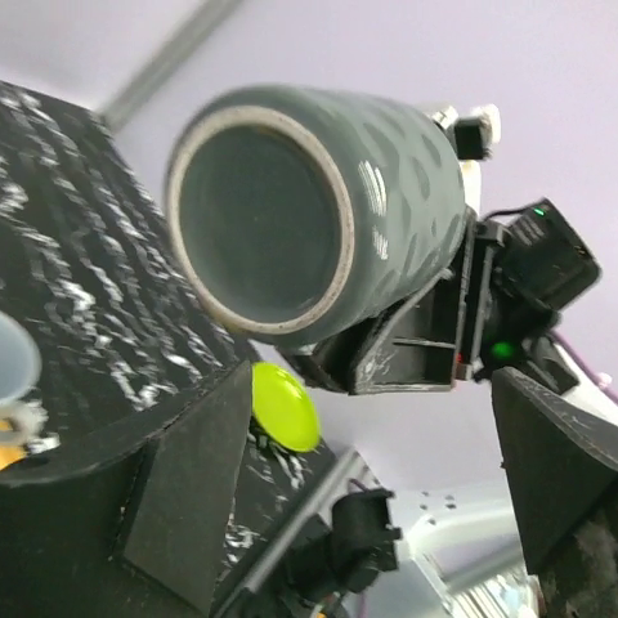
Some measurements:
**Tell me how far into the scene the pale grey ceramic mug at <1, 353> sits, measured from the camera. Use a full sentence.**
The depth at the pale grey ceramic mug at <1, 353> is 369 mm.

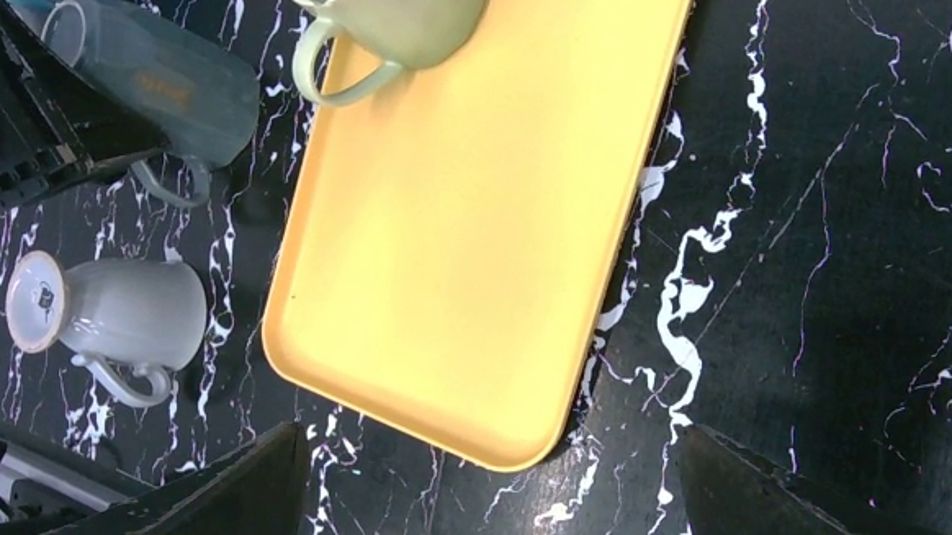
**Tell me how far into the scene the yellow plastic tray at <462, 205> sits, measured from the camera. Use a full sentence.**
The depth at the yellow plastic tray at <462, 205> is 367 mm.

